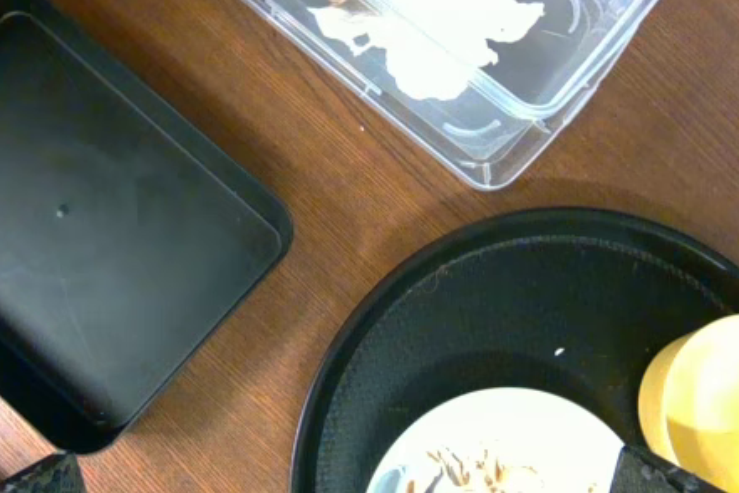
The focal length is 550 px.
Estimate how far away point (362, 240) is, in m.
0.36
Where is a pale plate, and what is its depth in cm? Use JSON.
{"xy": [543, 433], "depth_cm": 34.6}
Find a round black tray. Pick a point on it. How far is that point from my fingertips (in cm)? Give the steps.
Where the fingertips would meet: pixel (347, 479), depth ≈ 9.5 cm
Round black tray: pixel (543, 300), depth ≈ 36.5 cm
Forward = object depth - fingertip depth = 36.5 - 9.5 = 27.0 cm
Right of the fingertips ≈ 12.9 cm
Down from the fingertips ≈ -2.4 cm
Straight-line distance = √(forward² + right² + down²) = √(27.0² + 12.9² + (-2.4)²) = 30.0 cm
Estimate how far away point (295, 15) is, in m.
0.38
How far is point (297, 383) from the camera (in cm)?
34.9
